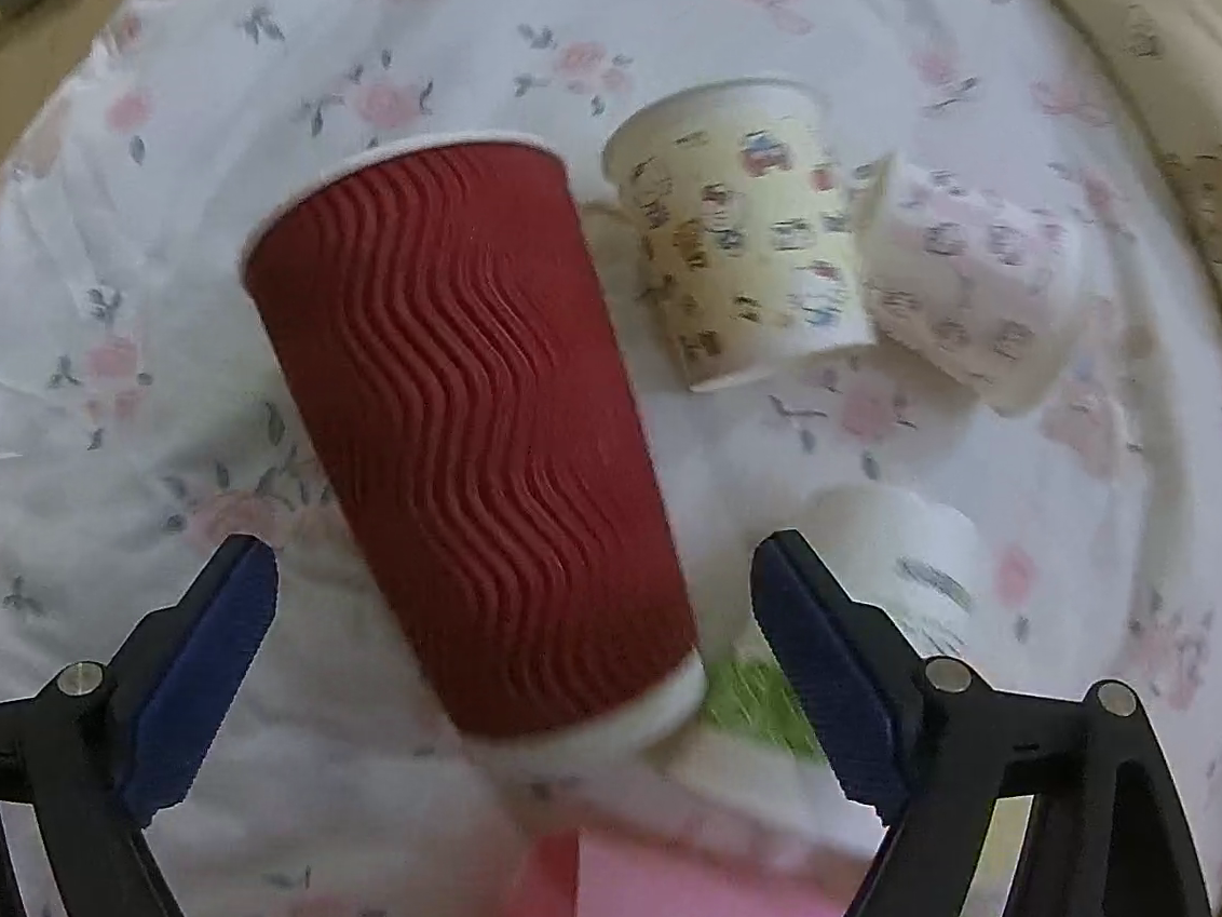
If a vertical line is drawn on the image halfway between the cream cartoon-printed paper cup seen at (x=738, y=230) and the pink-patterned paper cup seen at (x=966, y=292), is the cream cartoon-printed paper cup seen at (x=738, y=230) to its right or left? left
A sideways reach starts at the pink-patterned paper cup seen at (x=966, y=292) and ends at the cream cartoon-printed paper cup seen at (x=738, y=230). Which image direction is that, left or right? left
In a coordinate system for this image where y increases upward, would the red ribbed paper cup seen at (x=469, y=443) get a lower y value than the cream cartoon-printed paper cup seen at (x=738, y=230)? yes
